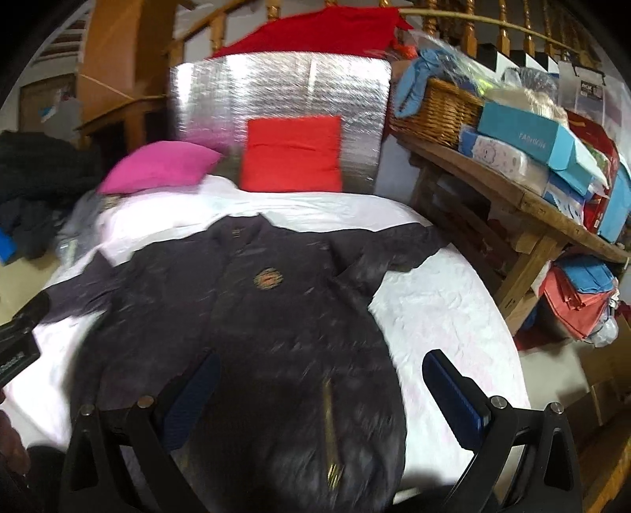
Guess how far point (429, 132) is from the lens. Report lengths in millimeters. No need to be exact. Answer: 622 mm
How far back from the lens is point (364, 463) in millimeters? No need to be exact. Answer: 213 mm
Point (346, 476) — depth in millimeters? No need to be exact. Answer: 200 mm
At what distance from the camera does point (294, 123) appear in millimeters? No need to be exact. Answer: 904 mm
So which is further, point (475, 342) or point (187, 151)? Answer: point (187, 151)
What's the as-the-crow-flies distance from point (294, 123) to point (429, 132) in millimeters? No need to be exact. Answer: 581 mm
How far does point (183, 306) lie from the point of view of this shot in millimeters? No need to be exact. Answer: 390 mm
